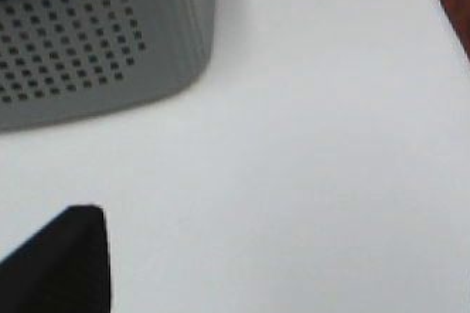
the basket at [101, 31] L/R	Left.
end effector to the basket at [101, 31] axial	307 millimeters.
